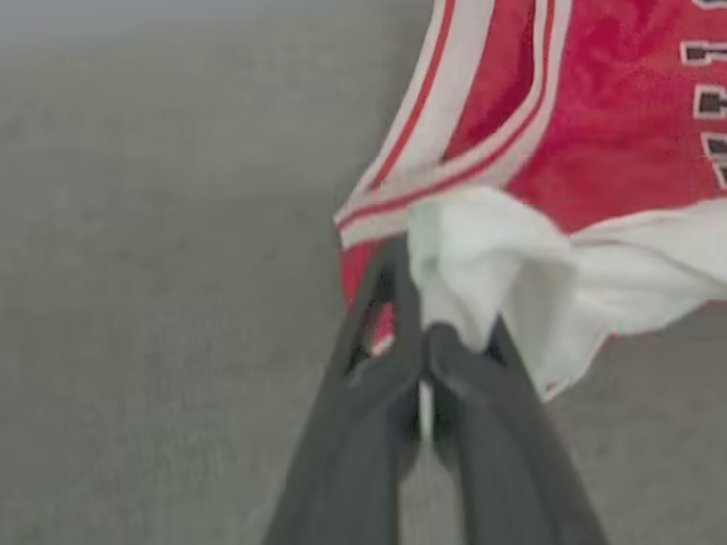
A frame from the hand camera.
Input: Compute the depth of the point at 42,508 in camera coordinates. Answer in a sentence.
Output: The z-distance from the camera to the point at 42,508 is 24.1cm.
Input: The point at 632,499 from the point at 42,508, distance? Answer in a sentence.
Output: The segment joining the point at 632,499 and the point at 42,508 has a length of 18.0cm.
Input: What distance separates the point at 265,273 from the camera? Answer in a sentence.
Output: The estimated depth of the point at 265,273 from the camera is 26.5cm.
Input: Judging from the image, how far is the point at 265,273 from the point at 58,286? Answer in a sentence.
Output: Taking depth into account, the point at 265,273 and the point at 58,286 are 7.4cm apart.
